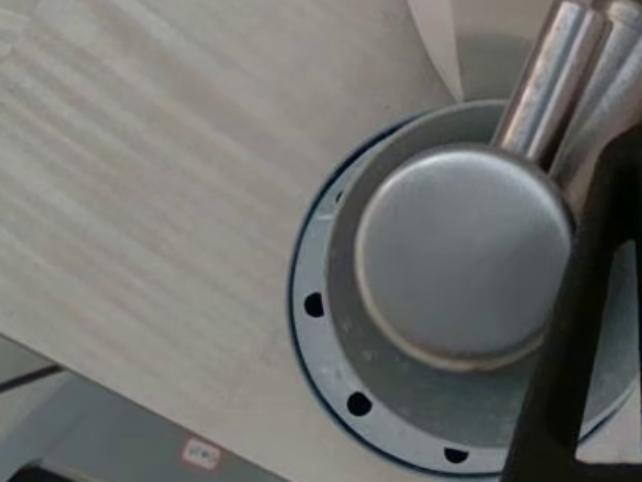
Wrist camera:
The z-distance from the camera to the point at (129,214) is 0.392 m.
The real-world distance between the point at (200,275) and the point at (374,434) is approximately 0.097 m.
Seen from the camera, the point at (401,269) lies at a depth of 0.113 m.
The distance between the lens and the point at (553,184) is 0.110 m.
